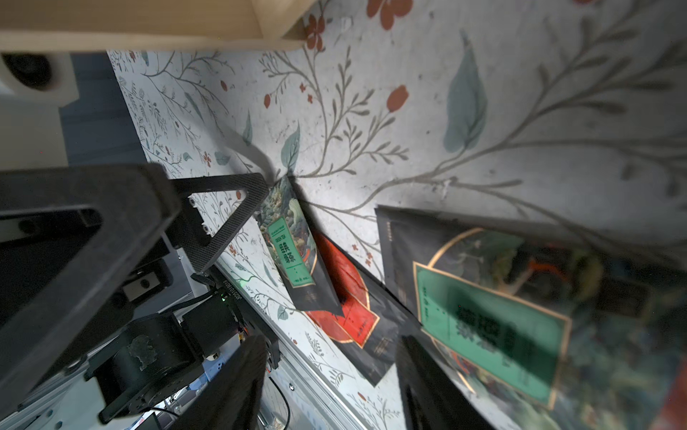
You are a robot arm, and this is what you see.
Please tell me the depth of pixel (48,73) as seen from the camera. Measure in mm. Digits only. 119
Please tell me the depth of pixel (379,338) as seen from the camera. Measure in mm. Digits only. 149
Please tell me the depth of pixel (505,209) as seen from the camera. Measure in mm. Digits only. 79
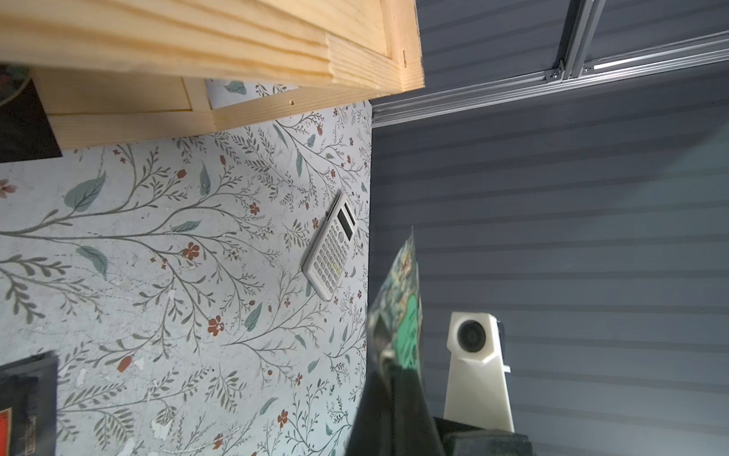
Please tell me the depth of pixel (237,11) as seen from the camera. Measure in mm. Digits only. 81
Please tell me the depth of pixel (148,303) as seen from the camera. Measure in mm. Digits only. 266
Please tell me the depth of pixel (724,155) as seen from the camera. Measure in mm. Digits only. 479
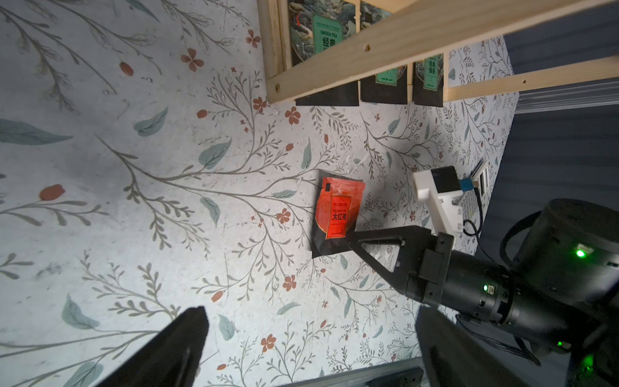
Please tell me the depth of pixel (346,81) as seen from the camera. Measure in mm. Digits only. 133
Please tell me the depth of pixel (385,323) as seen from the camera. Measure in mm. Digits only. 385
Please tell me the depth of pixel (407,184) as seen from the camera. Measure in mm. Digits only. 363
